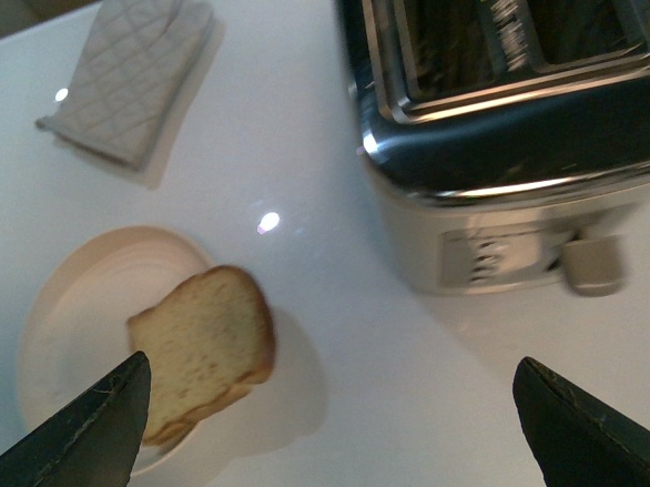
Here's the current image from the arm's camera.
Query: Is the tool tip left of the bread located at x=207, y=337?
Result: No
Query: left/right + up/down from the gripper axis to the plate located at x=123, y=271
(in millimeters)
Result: Left 180 mm and down 150 mm
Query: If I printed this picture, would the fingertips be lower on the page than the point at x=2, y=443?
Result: No
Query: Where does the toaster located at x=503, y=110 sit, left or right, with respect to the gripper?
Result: Right
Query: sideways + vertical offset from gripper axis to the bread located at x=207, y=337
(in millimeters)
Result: Left 76 mm and down 145 mm
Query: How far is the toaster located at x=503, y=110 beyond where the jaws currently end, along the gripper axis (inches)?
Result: 4.6 in
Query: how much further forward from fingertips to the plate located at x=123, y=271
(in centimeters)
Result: 30.3 cm
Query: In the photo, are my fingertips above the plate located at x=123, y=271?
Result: No
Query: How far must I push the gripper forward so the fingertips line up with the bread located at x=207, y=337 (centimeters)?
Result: 19.2 cm
